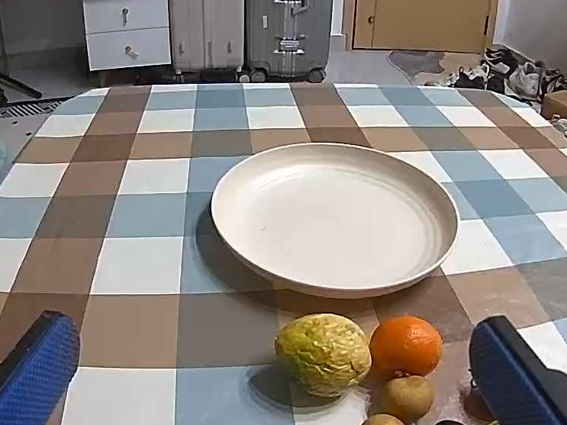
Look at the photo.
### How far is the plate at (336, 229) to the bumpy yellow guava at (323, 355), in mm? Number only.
162

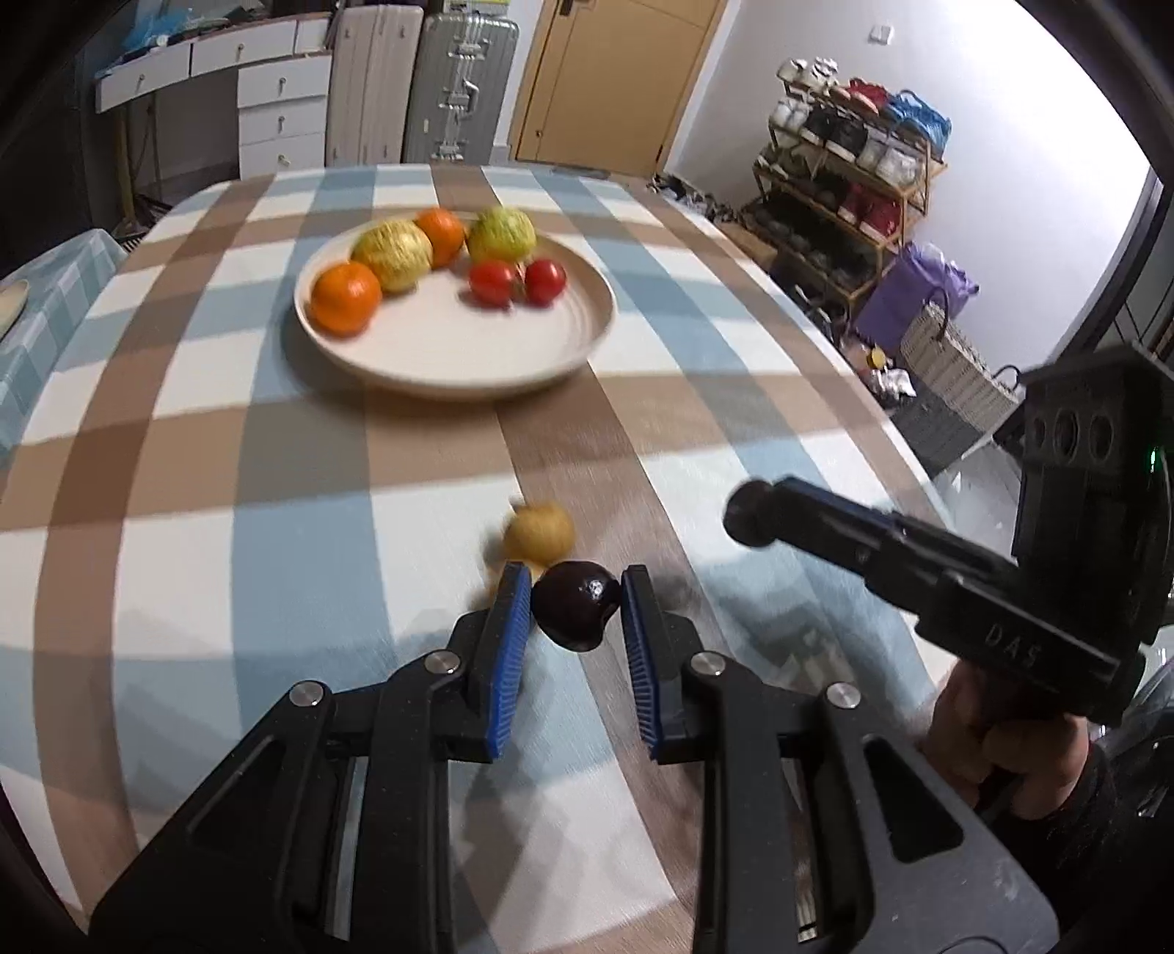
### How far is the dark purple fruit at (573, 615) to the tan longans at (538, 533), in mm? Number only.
49

